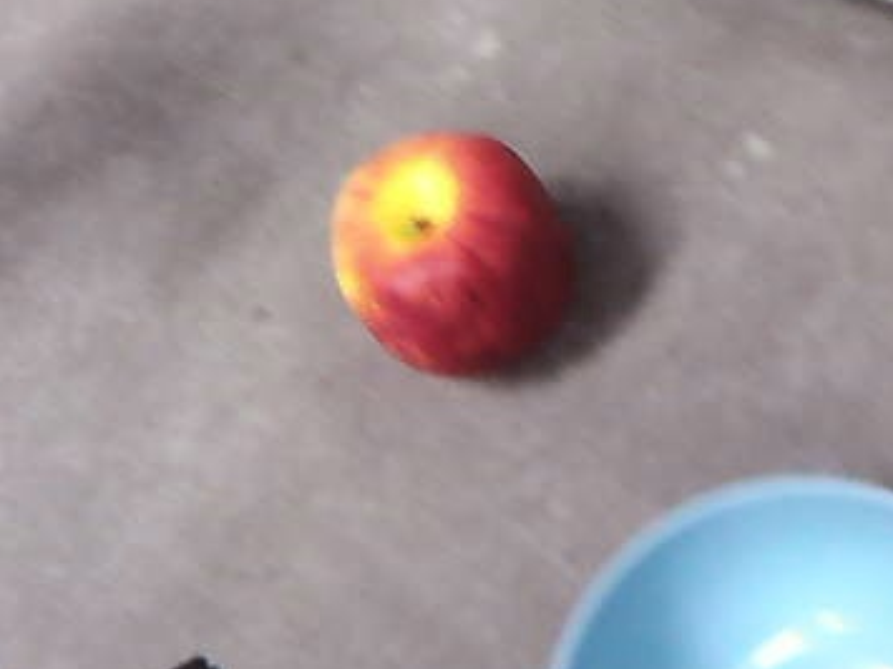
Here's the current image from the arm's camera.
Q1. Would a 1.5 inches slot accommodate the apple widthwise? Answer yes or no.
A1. no

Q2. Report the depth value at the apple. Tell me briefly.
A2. About 13.0 inches from the camera.

